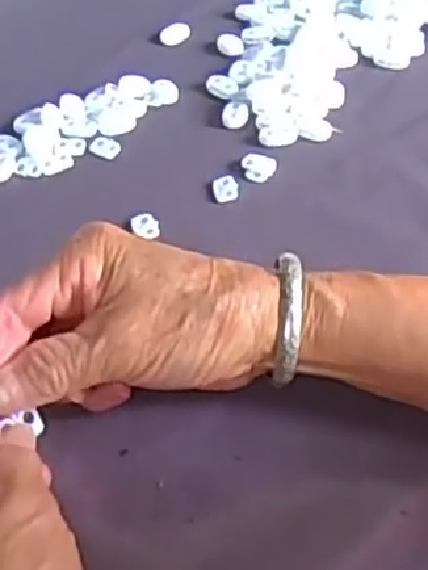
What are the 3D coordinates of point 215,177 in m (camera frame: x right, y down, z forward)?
(0.001, -0.060, 0.499)

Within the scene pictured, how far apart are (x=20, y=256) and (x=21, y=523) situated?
208 millimetres

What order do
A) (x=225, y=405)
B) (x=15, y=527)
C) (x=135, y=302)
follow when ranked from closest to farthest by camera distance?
1. (x=15, y=527)
2. (x=135, y=302)
3. (x=225, y=405)

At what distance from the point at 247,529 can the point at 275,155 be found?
234 millimetres

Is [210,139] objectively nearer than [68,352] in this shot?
No

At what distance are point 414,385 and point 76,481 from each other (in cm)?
14.0

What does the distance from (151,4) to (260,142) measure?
0.198 metres

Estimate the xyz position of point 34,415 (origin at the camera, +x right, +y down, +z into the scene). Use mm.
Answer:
(-71, 52, 360)

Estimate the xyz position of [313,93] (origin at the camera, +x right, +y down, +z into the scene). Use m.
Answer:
(0.061, -0.117, 0.542)

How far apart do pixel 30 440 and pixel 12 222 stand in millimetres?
173

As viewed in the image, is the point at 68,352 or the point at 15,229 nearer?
the point at 68,352

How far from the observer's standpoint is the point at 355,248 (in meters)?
0.462

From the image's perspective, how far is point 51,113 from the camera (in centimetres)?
55.0

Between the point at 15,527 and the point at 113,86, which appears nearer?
the point at 15,527

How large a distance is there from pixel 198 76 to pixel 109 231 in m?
0.251

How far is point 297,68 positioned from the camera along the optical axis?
21.91 inches

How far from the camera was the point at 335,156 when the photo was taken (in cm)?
50.6

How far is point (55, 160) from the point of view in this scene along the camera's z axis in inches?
20.56

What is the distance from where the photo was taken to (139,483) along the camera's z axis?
364 millimetres

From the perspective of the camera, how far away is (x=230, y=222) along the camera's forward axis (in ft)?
1.582

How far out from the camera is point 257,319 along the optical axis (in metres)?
0.351

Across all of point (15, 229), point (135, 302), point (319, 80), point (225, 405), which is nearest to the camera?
point (135, 302)

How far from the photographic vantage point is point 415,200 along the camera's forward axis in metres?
0.471
